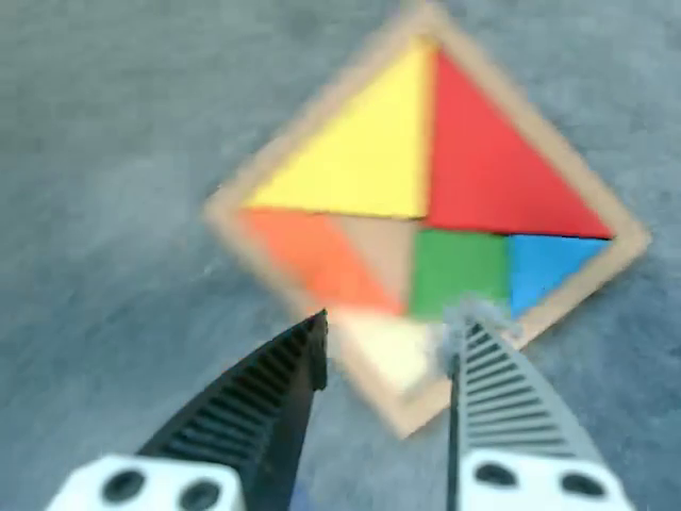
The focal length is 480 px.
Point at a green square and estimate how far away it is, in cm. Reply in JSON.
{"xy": [454, 263], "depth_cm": 18.1}
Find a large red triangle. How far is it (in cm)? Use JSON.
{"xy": [493, 185], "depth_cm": 17.8}
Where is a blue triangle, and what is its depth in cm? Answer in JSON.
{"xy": [543, 260], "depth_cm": 17.8}
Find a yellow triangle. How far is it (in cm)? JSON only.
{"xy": [363, 165], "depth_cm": 18.3}
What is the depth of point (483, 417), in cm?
8.8
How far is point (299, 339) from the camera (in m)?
0.120
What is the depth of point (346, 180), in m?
0.184
